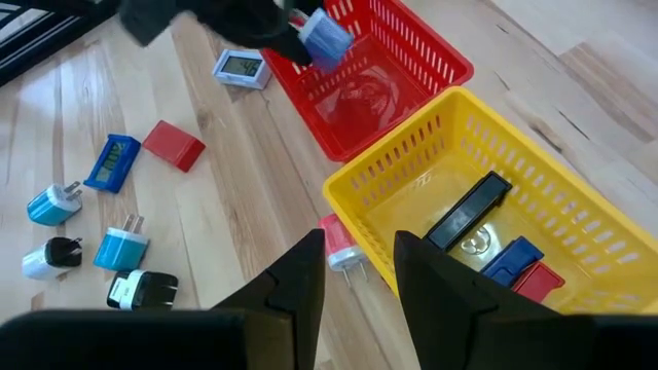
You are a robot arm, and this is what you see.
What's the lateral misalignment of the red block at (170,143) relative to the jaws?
17.2 centimetres left
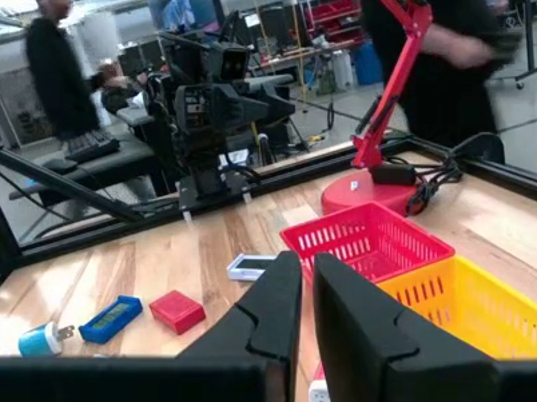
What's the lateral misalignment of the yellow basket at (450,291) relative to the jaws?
13.3 centimetres right
